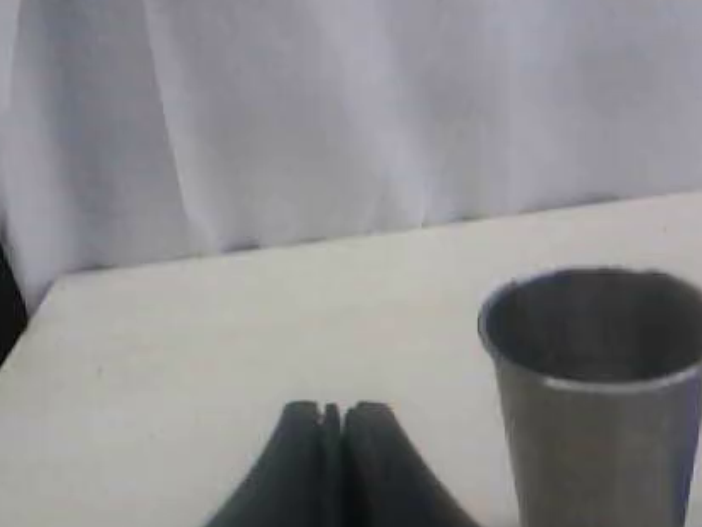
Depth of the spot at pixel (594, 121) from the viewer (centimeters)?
66.4 cm
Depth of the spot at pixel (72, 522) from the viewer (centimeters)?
43.5 cm
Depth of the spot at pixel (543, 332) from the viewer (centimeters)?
34.7 cm
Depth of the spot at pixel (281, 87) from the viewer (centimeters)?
64.2 cm
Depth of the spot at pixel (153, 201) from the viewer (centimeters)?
68.0 cm
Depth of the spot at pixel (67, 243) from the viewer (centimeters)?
69.5 cm
